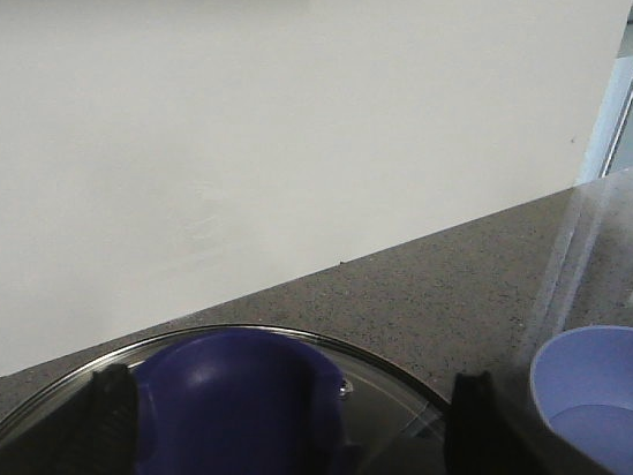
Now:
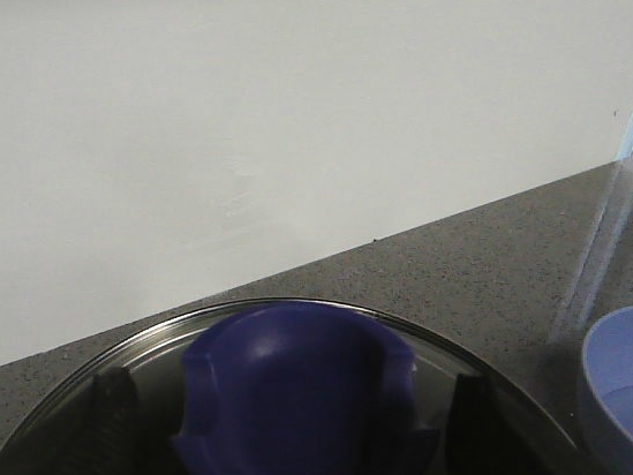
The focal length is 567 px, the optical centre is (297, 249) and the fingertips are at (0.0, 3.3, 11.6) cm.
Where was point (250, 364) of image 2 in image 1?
[188, 391]
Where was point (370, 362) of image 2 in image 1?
[302, 385]
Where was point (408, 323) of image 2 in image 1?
[354, 344]
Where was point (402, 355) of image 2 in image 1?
[330, 378]
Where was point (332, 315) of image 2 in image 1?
[269, 341]
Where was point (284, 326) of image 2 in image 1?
[221, 354]
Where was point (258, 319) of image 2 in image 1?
[197, 348]
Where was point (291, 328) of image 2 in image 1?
[228, 354]
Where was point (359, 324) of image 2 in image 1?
[294, 349]
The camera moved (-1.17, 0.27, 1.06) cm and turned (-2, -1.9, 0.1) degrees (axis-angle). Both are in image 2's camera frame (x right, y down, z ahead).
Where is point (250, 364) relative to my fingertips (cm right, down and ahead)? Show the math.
In image 1: (188, 391)
Lens distortion: small
With the camera's turn undone = (188, 391) rotated by (2, 1.9, -0.1) degrees = (208, 370)
Parallax in x = 208 - 250 = -42 px
Pixels from centre = 208 - 297 = -89 px
Depth = (focal length * move right - pixels from centre * move ahead) / parallax = (567 * (-1.17) - (-89) * 1.06) / (-42) = (-663.39 - (-94.34)) / (-42) = -569.05 / (-42) = 13.5 cm
Right of the camera = (x - centre x) * depth / focal length = (250 - 297) * 13.5 / 567 = -1.1 cm
Down from the camera = (y - centre y) * depth / focal length = (364 - 249) * 13.5 / 567 = 2.7 cm
Offset = (right, down, depth) - fingertips = (-1.1, 2.7, 13.5) - (0.0, 3.3, 11.6) = (-1.1, -0.6, 1.9) cm
Between the fingers? no
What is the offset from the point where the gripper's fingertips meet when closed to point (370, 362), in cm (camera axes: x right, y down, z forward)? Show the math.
In image 1: (302, 385)
Lens distortion: small
With the camera's turn undone = (302, 385) rotated by (2, 1.9, -0.1) degrees = (321, 364)
Parallax in x = 321 - 370 = -49 px
Pixels from centre = 321 - 297 = 24 px
Depth = (focal length * move right - pixels from centre * move ahead) / parallax = (567 * (-1.17) - 24 * 1.06) / (-49) = (-663.39 - 25.44) / (-49) = -688.83 / (-49) = 14.1 cm
Right of the camera = (x - centre x) * depth / focal length = (370 - 297) * 14.1 / 567 = 1.8 cm
Down from the camera = (y - centre y) * depth / focal length = (362 - 249) * 14.1 / 567 = 2.8 cm
Offset = (right, down, depth) - fingertips = (1.8, 2.8, 14.1) - (0.0, 3.3, 11.6) = (1.8, -0.5, 2.5) cm
Between the fingers? no
